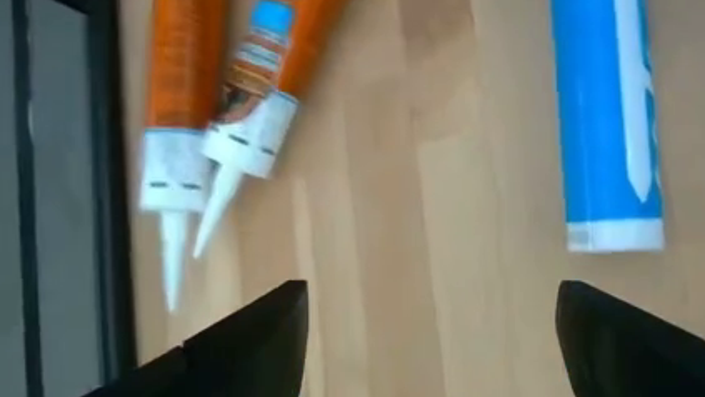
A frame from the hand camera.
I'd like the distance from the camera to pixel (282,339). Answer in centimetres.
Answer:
~8.4 centimetres
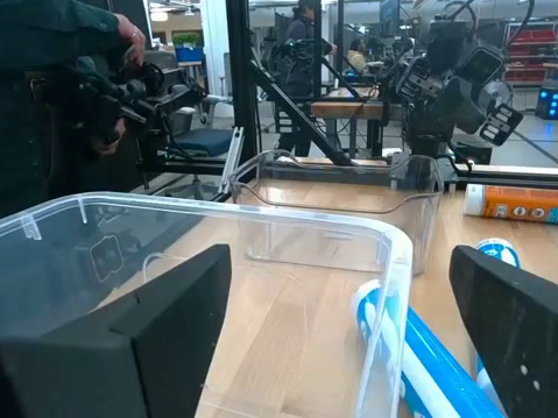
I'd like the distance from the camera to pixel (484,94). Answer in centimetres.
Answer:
~51.6 centimetres
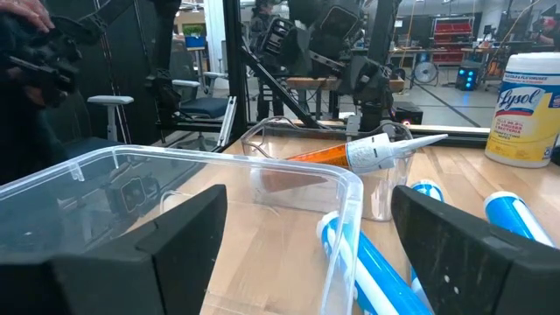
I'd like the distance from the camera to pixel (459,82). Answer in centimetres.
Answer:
~436.7 centimetres
